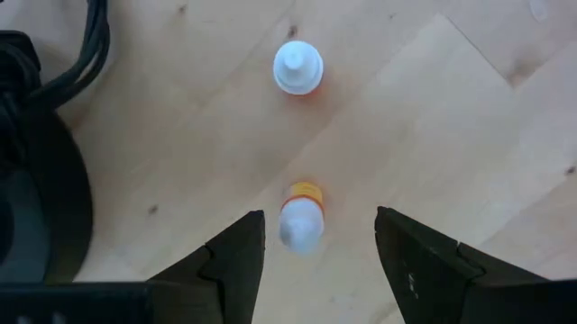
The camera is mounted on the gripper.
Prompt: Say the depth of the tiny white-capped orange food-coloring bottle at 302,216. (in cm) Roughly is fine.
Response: About 11 centimeters.

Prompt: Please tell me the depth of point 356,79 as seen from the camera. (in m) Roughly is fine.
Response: About 0.13 meters.

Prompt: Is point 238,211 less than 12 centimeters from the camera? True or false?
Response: False.

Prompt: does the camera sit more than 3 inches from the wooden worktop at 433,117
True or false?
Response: True.

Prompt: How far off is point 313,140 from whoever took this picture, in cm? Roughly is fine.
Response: About 14 centimeters.

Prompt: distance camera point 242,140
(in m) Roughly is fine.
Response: About 0.14 meters.

